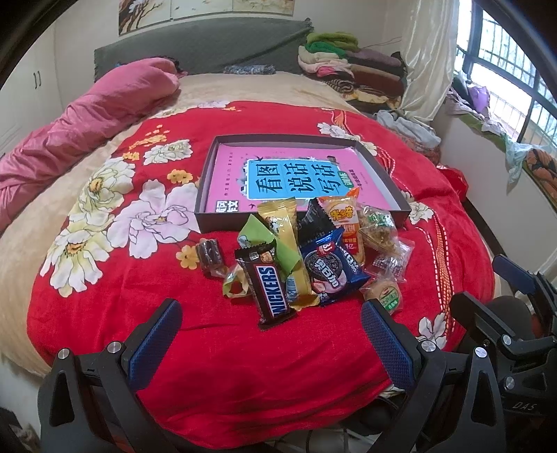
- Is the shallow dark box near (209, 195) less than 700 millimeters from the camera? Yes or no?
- Yes.
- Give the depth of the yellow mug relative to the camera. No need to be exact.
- I can't spot any yellow mug.
